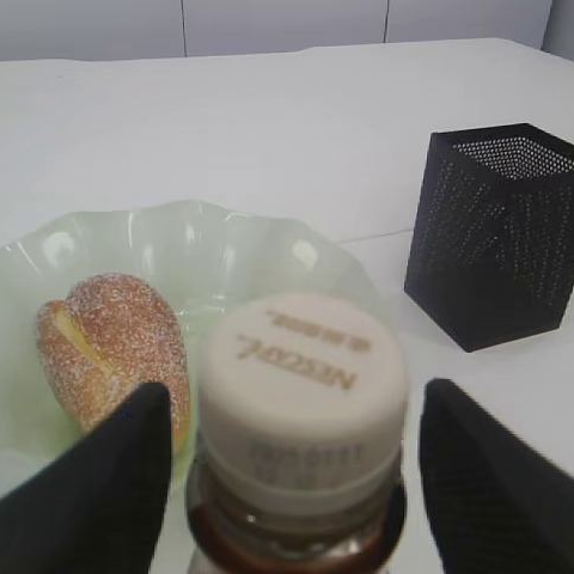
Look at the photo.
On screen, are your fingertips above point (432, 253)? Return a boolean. False.
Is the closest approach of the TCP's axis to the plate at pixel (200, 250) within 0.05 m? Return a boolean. false
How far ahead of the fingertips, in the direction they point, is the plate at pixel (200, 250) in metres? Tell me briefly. 0.244 m ahead.
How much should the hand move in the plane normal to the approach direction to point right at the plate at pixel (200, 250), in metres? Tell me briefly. Move the gripper 0.057 m left and 0.049 m down.
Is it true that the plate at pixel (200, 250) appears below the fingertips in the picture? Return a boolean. False.
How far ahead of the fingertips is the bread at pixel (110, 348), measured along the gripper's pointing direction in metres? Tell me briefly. That'd be 0.118 m.
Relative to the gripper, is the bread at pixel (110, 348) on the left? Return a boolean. true
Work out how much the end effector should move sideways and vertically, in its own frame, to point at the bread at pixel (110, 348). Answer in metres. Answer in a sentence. It's 0.077 m left and 0.048 m down in the gripper's frame.
